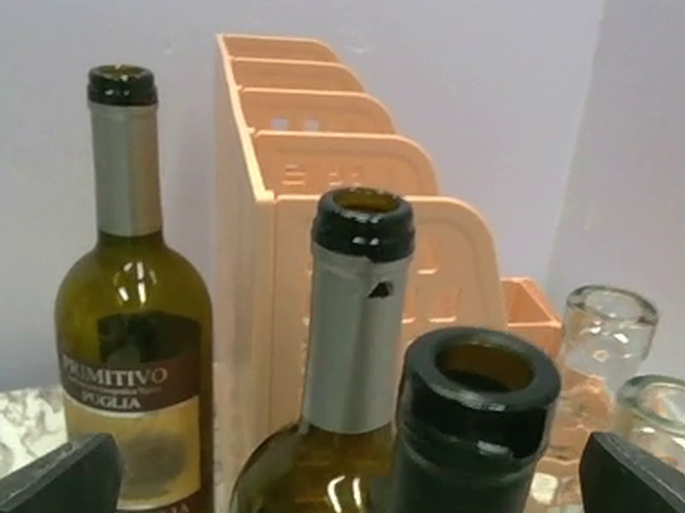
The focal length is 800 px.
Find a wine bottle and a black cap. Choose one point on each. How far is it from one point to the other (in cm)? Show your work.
Wine bottle: at (132, 307), depth ≈ 35.9 cm
Black cap: at (362, 225), depth ≈ 20.8 cm
Gap in the image plane ≈ 10.8 cm
Depth gap = 35.9 − 20.8 = 15.1 cm
Total distance = √(gap in the image plane² + depth gap²) = √(10.8² + 15.1²) = 18.6 cm
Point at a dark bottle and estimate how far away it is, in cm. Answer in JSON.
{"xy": [304, 499], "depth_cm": 24.4}
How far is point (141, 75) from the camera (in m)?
0.327
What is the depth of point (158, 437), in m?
0.382
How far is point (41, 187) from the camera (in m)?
0.595
